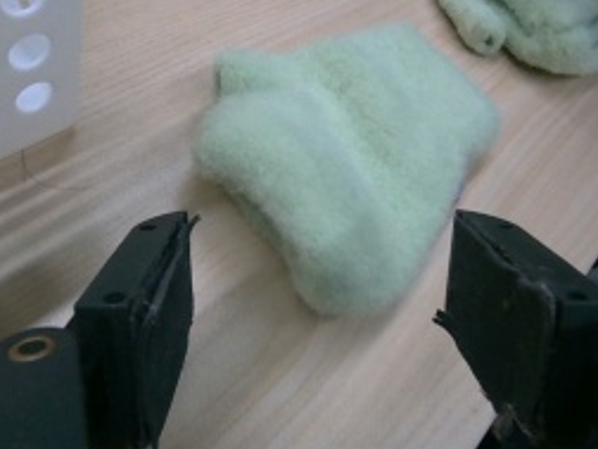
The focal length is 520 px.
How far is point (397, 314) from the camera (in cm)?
14.9
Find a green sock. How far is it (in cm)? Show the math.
Location: (350, 150)
Endpoints: (247, 50), (435, 239)
Span in the image = sqrt((435 - 247)**2 + (239 - 50)**2) = 267 px
Real span ~ 8.3 cm
Depth = focal length * real span / span in the image = 520 * 8.3 / 267 = 16.2 cm
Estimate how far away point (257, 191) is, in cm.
12.9
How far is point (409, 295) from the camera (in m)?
0.15
